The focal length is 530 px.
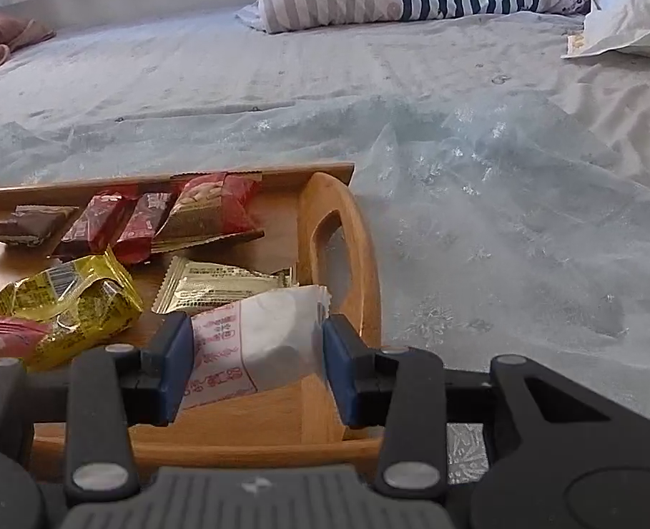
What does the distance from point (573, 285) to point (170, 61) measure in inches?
32.76

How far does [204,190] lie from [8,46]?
1365 millimetres

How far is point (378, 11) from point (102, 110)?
28.20 inches

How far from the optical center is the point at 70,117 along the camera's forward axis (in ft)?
1.998

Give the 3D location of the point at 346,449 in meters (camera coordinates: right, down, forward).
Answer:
(0.008, 0.063, 0.174)

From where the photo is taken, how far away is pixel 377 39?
93.1 centimetres

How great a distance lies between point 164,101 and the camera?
25.36 inches

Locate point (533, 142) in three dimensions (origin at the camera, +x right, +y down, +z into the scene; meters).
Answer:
(0.161, -0.087, 0.378)

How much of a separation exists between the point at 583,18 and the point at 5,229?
1.310 metres

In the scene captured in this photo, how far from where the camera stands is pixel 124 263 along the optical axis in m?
0.301

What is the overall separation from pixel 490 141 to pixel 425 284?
169 mm

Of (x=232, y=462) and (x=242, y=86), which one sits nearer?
(x=232, y=462)

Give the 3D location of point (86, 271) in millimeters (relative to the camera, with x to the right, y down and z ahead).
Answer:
(-131, 6, 275)

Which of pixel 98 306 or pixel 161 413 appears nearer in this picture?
pixel 161 413

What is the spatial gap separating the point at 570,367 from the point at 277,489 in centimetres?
21.0

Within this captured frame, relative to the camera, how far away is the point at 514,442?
73 mm

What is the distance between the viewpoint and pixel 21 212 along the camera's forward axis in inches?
13.58

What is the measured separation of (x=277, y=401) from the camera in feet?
0.720

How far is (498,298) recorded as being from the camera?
27.4 cm

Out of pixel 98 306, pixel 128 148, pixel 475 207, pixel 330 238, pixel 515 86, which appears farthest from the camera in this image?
pixel 515 86

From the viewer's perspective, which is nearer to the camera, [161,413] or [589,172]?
[161,413]

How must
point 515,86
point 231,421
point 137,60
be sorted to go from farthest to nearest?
point 137,60 → point 515,86 → point 231,421

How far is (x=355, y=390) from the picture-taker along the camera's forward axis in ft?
0.319
